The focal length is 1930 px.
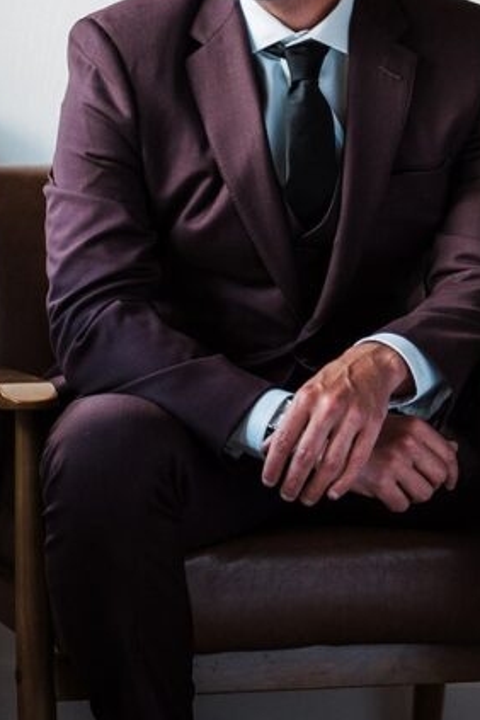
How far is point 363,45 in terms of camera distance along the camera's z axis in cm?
242

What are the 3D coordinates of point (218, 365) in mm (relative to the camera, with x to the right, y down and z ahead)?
(-25, 6, 2239)

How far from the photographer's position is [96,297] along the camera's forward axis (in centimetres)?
233

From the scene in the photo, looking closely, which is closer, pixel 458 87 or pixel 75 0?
pixel 458 87

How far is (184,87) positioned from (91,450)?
1.75ft

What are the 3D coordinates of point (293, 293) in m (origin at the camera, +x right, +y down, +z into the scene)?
(0.07, -0.08, 2.38)

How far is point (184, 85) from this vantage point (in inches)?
95.4

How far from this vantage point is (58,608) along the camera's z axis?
2.17 metres

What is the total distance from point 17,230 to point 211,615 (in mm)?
698

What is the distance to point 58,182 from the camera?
7.94 feet

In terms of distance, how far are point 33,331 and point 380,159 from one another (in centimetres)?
55

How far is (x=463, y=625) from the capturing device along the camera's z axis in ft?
7.16

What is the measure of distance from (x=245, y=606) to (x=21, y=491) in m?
0.30

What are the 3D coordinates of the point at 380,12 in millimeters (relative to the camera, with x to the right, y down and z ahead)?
(182, -450, 2474)

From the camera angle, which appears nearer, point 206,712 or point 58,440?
point 58,440

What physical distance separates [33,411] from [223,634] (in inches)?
13.5

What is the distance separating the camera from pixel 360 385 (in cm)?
217

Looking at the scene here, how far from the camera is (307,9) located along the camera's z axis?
2468 mm

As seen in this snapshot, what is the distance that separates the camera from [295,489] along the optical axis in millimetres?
2158

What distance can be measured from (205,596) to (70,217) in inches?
20.3
